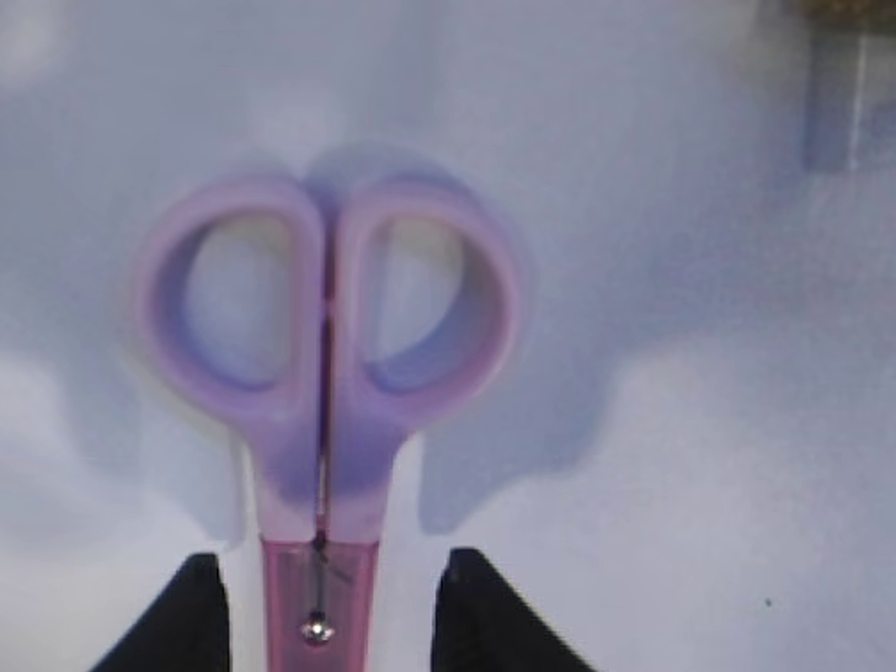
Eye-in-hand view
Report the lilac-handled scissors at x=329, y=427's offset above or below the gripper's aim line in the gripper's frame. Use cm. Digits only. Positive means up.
1.5
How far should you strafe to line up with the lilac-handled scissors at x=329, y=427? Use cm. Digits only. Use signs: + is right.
0.1
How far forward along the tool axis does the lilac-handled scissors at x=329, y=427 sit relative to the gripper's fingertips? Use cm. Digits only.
1.6
